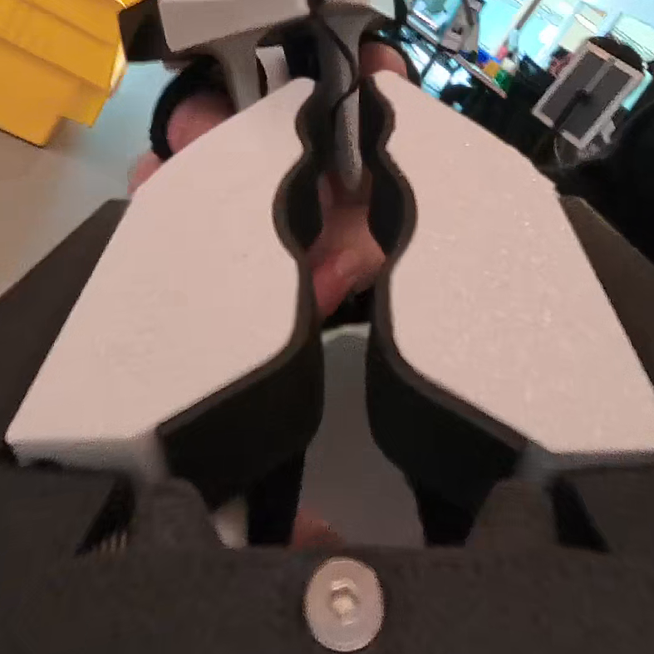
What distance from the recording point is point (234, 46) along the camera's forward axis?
0.140 m

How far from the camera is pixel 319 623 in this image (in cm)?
5.8

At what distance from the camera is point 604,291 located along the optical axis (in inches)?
3.15

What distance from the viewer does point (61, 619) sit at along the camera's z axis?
0.056 metres

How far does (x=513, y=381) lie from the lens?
73mm

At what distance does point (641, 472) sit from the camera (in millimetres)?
67

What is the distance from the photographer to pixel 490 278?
0.082 m

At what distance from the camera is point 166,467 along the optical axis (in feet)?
0.231

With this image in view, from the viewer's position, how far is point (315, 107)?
0.359 ft

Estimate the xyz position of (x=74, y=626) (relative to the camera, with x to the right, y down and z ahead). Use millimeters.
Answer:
(-18, 20, 56)
